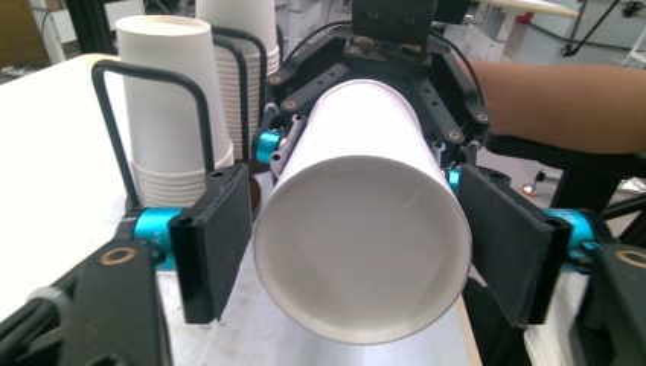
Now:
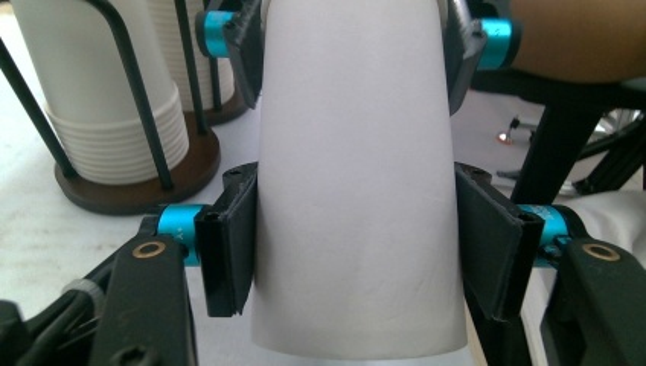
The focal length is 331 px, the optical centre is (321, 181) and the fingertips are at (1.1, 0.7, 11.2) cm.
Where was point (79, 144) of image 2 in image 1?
[151, 187]
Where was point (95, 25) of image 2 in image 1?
[184, 101]
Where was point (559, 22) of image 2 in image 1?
[570, 103]
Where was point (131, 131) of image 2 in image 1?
[196, 179]
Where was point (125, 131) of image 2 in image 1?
[191, 179]
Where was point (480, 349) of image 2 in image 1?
out of view
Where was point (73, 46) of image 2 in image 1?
[164, 115]
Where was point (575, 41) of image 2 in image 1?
[586, 119]
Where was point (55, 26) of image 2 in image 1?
[153, 100]
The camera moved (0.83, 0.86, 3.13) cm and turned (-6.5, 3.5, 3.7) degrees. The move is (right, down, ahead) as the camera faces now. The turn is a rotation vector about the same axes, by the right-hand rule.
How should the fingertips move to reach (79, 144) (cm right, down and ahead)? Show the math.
In image 1: (151, 187)
Lens distortion: small
Corrected for the turn = (151, 187) rotated by (6.5, -3.5, -3.7) degrees = (124, 161)
Disparity in x = 124 - 79 = 45 px
Pixels from centre = 124 - 321 = -197 px
Depth = (focal length · move right - pixels from centre · move ahead) / disparity = (331 · 0.83 - (-197) · 3.13) / 45 = (274.73 - (-616.61)) / 45 = 891.34 / 45 = 19.8 cm
Right of the camera ≈ -14.6 cm
Down from the camera ≈ -2.3 cm
Offset = (right, down, depth) - fingertips = (-14.6, -2.3, 19.8) - (1.1, 0.7, 11.2) = (-15.7, -3.0, 8.6) cm
Between the fingers? no
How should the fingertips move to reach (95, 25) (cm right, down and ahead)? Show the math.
In image 1: (184, 101)
Lens distortion: small
Corrected for the turn = (184, 101) rotated by (6.5, -3.5, -3.7) degrees = (148, 67)
Disparity in x = 148 - 95 = 53 px
Pixels from centre = 148 - 321 = -173 px
Depth = (focal length · move right - pixels from centre · move ahead) / disparity = (331 · 0.83 - (-173) · 3.13) / 53 = (274.73 - (-541.49)) / 53 = 816.22 / 53 = 15.4 cm
Right of the camera ≈ -10.7 cm
Down from the camera ≈ -7.4 cm
Offset = (right, down, depth) - fingertips = (-10.7, -7.4, 15.4) - (1.1, 0.7, 11.2) = (-11.8, -8.1, 4.2) cm
Between the fingers? no
